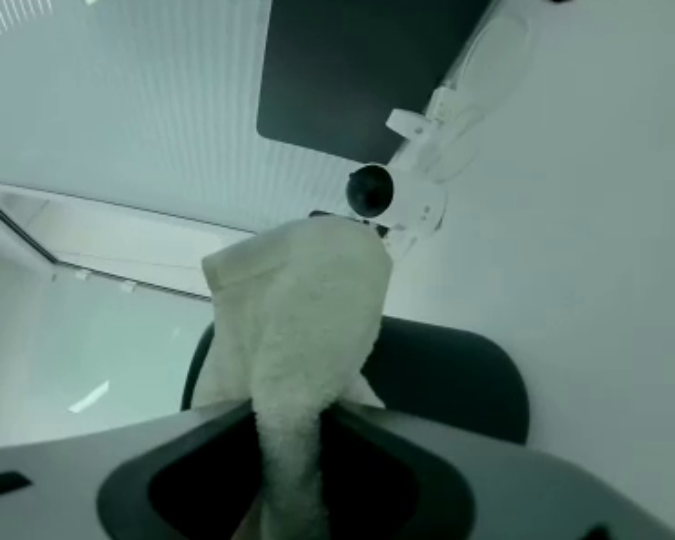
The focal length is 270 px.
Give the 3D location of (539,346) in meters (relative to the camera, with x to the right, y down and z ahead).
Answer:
(0.142, 0.052, 0.173)

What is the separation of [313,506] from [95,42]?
641 mm

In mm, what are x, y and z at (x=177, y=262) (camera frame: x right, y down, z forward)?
(-947, -43, 1453)

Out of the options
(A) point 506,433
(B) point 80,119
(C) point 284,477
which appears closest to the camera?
(C) point 284,477

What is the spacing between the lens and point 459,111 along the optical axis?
1.007 ft

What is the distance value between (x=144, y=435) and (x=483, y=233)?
285mm

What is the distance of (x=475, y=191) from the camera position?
270 millimetres

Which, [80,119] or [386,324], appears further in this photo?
[80,119]

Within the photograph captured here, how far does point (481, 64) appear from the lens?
26.8 centimetres

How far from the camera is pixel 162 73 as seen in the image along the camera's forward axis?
350mm

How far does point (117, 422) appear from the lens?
1.162 meters

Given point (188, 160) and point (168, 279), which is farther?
point (168, 279)

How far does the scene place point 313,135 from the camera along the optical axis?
1.393 ft

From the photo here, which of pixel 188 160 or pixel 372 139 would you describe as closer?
pixel 372 139

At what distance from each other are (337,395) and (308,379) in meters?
0.013

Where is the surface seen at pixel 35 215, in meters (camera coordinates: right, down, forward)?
(-1.907, -0.361, 1.102)

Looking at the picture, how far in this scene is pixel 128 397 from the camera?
121.8 centimetres

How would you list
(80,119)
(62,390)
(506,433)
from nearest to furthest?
(506,433), (80,119), (62,390)

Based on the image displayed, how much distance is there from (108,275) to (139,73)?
148.2 centimetres

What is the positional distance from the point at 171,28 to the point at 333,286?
47.8 centimetres

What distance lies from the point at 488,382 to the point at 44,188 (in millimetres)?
1169

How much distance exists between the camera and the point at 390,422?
8.2 cm

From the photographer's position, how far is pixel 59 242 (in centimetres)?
123.1
